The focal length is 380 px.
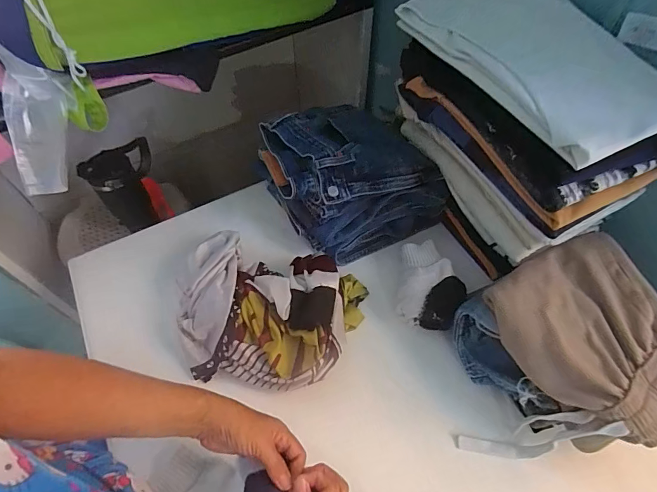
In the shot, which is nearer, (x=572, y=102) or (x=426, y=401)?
(x=572, y=102)

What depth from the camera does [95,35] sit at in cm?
52.7

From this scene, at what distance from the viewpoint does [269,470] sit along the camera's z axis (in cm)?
38.6

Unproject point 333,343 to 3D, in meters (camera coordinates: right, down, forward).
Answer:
(0.008, 0.138, 0.539)

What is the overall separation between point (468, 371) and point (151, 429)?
0.389 meters

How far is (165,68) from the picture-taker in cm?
57.4

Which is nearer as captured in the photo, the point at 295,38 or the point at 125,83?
the point at 125,83

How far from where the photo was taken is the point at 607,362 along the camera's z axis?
42.9 cm

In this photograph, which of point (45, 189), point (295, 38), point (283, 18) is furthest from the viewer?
point (295, 38)

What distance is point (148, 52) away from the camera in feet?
1.850

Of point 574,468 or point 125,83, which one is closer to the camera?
point 574,468

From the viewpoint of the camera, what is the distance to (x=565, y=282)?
497 millimetres

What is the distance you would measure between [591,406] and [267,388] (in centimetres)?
38.4

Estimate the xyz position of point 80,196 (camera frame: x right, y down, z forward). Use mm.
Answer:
(-642, -127, 993)

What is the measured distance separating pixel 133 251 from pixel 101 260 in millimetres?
52

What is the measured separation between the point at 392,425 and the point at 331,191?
0.339 m

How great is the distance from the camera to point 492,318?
19.70 inches

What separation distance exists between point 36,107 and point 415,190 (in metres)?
0.559

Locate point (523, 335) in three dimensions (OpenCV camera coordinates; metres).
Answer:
(0.231, 0.106, 0.455)

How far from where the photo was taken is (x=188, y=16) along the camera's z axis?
542mm

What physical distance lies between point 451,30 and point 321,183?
0.863 ft

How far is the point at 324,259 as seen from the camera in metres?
0.565

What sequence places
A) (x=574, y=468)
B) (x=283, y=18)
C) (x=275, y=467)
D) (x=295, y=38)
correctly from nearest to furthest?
(x=275, y=467) → (x=574, y=468) → (x=283, y=18) → (x=295, y=38)
